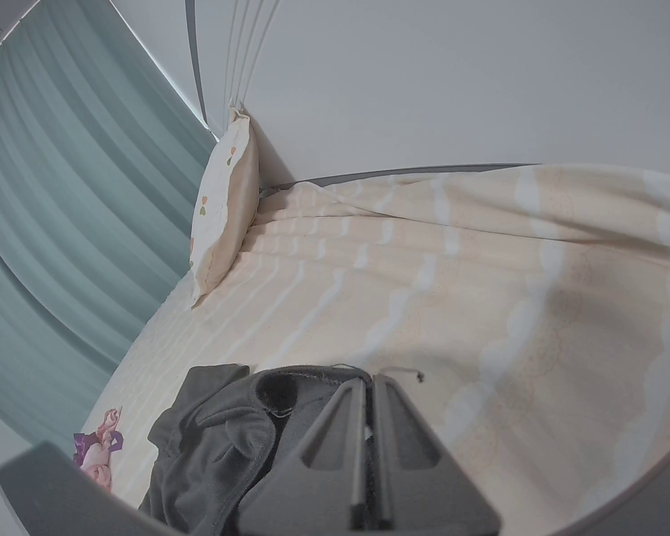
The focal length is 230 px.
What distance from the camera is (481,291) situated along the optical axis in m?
0.126

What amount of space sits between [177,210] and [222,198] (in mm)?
1080

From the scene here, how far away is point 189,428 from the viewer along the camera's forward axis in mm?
168

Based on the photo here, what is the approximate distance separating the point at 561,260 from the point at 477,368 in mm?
79

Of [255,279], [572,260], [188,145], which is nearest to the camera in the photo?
[572,260]

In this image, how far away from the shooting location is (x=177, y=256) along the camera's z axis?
4.274 ft

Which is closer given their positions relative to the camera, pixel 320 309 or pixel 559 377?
pixel 559 377

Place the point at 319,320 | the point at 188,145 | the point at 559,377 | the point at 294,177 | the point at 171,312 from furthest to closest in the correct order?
the point at 188,145, the point at 171,312, the point at 294,177, the point at 319,320, the point at 559,377

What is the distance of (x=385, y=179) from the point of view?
25.9cm

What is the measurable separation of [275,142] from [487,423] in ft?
1.719

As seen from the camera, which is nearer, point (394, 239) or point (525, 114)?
point (525, 114)

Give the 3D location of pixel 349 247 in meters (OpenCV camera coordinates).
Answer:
(0.016, -0.022, 0.251)

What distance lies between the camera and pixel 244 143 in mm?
435

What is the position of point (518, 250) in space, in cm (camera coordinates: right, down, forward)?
(11.6, -1.0, 12.0)

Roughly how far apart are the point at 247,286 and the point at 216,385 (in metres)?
0.193

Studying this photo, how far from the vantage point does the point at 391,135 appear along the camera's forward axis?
0.667 ft

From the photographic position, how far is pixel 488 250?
0.450ft

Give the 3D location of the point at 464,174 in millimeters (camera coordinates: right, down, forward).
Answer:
(103, -75, 161)

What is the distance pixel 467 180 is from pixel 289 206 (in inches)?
15.80

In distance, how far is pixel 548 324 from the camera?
0.284 feet

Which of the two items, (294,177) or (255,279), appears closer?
(255,279)

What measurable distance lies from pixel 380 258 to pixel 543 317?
13.9 centimetres

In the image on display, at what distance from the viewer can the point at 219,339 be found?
0.307m
